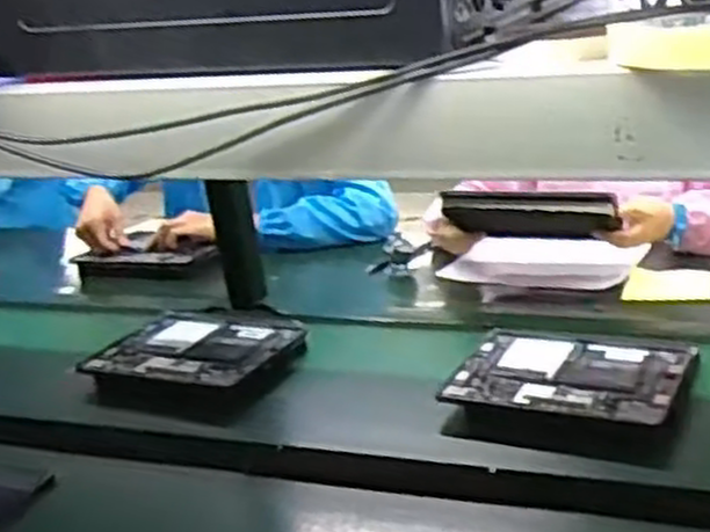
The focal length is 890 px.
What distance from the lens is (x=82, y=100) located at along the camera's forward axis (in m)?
0.50

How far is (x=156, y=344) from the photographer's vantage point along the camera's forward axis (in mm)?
1266

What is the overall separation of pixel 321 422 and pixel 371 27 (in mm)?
707

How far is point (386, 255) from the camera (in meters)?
1.46

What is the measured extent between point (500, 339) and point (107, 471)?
46.6 cm

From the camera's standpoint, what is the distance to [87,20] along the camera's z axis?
48.7 centimetres

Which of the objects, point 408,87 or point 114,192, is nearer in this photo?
point 408,87

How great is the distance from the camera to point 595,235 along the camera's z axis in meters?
1.27

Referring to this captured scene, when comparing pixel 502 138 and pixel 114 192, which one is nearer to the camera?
pixel 502 138

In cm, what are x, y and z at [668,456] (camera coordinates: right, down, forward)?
(32.8, 19.7, 91.4)

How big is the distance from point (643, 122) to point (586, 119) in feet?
0.08

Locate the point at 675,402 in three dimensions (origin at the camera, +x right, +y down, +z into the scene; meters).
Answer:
(0.346, 0.147, 0.938)

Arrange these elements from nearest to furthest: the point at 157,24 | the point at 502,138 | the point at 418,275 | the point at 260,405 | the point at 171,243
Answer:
the point at 502,138 < the point at 157,24 < the point at 260,405 < the point at 418,275 < the point at 171,243

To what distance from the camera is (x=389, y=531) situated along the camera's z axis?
856 mm

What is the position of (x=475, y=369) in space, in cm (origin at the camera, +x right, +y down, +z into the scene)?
(14.5, 11.9, 106.1)

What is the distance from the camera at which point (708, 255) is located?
1.32 m

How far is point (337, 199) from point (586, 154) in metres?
1.23

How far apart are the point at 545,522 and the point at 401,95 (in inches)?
21.18

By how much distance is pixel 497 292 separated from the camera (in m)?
1.43

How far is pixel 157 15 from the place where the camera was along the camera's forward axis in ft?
1.52

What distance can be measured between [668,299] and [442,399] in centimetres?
39.9

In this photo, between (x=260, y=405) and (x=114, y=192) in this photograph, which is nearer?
(x=260, y=405)

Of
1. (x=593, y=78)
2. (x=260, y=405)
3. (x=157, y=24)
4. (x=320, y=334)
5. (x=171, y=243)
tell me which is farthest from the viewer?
(x=171, y=243)
